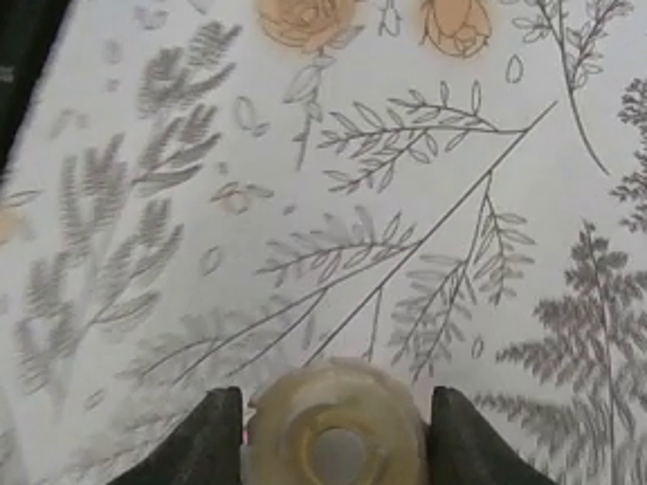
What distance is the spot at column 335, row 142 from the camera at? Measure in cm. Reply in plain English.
The range from the camera to the spot at column 335, row 142 is 23.0cm.
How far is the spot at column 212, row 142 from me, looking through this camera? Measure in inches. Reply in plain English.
From the lens, the spot at column 212, row 142 is about 9.2in away.
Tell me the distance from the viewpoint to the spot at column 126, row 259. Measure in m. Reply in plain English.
Along the camera's viewing axis, the spot at column 126, row 259 is 0.233m out.
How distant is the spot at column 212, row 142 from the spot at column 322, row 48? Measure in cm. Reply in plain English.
From the spot at column 322, row 48 to the spot at column 212, row 142 it is 3.8cm.
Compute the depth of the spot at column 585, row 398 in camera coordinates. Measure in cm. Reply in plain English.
In this image, the depth of the spot at column 585, row 398 is roughly 21.3cm.
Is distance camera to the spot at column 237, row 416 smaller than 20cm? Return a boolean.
true
